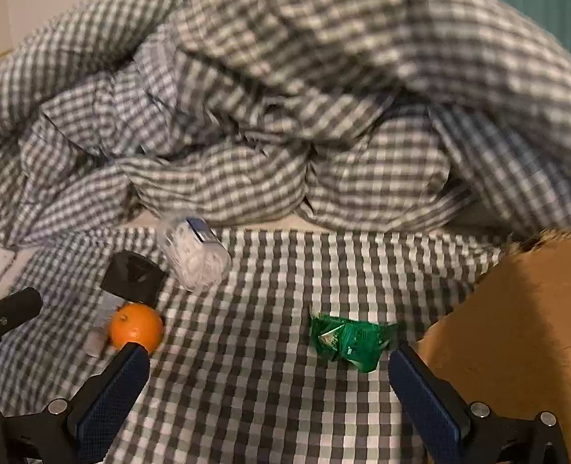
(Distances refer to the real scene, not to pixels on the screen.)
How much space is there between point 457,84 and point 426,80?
0.114ft

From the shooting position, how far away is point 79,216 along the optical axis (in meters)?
0.371

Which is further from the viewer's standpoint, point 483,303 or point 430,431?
point 483,303

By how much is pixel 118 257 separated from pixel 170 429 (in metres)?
0.193

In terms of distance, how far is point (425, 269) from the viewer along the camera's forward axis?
295mm

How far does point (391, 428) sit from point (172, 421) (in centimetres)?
18.1

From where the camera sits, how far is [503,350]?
0.352 feet

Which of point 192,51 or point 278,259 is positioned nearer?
point 192,51

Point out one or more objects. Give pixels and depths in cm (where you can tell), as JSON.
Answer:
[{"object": "crumpled green wrapper", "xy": [347, 337], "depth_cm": 22.1}, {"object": "brown cardboard box", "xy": [540, 323]}]

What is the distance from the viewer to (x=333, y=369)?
0.746 feet

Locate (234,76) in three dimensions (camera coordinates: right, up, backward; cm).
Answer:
(-5.0, 16.1, -26.4)

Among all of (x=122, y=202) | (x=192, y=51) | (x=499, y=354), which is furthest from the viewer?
(x=122, y=202)

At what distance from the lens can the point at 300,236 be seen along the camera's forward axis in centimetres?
34.2

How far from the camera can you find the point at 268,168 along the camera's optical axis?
337 millimetres

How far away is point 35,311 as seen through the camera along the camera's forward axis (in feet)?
0.399

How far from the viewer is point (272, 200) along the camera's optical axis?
34.8 centimetres

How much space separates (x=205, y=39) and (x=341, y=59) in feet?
0.432

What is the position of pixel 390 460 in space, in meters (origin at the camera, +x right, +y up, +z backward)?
(0.084, -0.170, -0.158)
